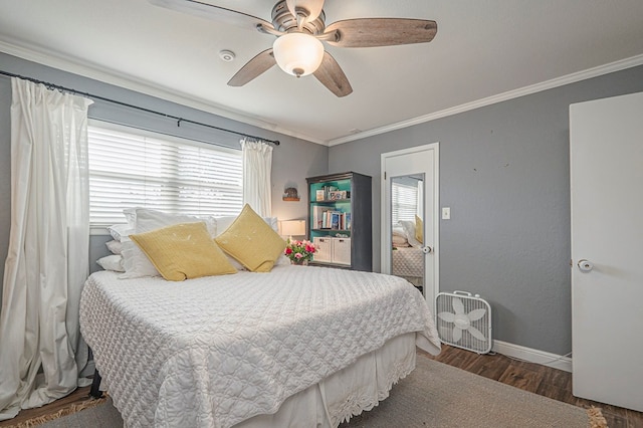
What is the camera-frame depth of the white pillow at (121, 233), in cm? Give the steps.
Edge pixels: (107, 229), (132, 229)
Real size across the view ≈ 20.3 cm
Apparent size = 132 - 107 = 25 px
Focal length ≈ 300 px
Distance = focal length * real size / apparent size = 300 * 20.3 / 25 = 243.6 cm
